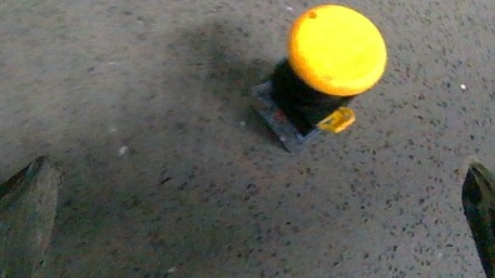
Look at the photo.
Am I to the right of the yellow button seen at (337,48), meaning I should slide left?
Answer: no
